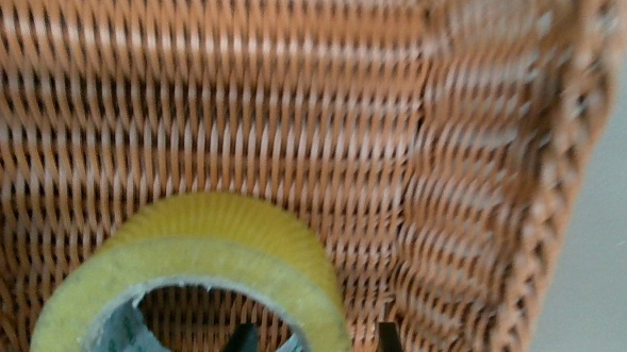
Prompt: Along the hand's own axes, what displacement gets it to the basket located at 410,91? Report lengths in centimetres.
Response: Using the gripper's own axes, the move from the fingertips to the basket located at 410,91 is 3.8 centimetres right, 10.0 centimetres up and 1.6 centimetres forward.

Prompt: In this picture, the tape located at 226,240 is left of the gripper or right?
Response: From the hand's current position, the tape located at 226,240 is to the left.

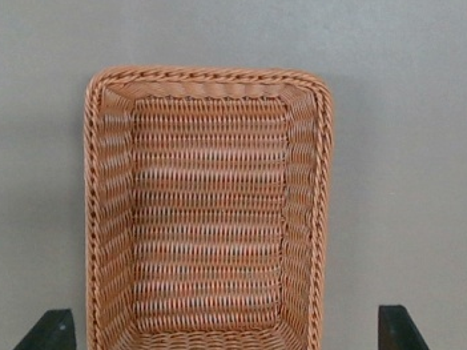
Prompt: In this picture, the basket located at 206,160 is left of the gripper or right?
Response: From the hand's current position, the basket located at 206,160 is to the left.

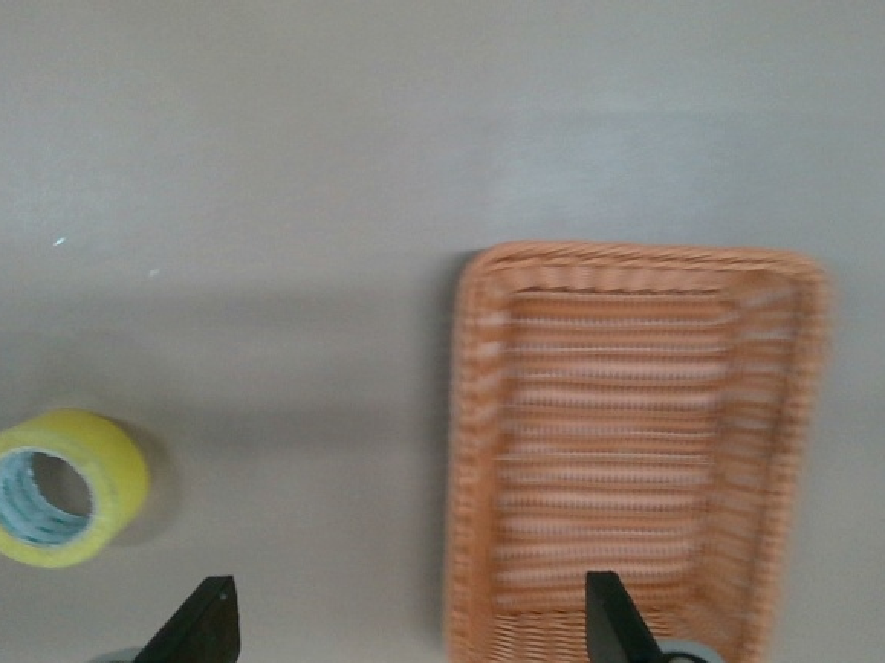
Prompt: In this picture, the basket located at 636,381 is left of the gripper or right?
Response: From the hand's current position, the basket located at 636,381 is to the right.

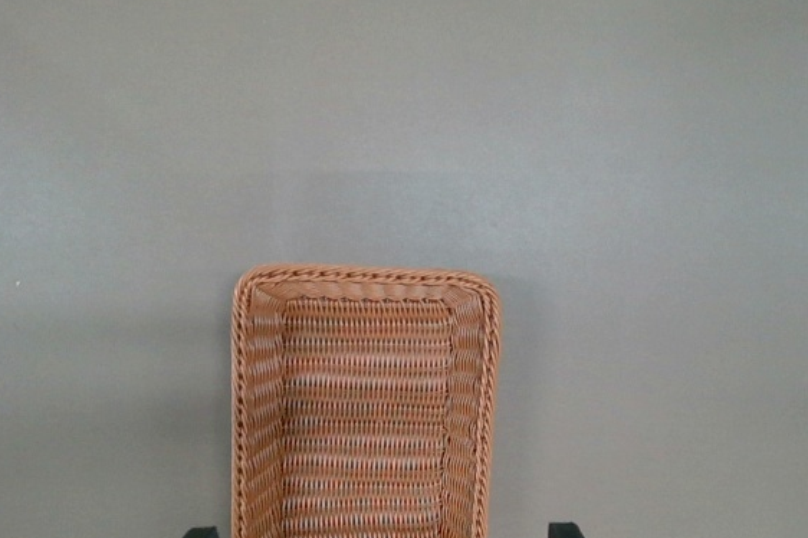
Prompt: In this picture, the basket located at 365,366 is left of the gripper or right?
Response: From the hand's current position, the basket located at 365,366 is to the left.

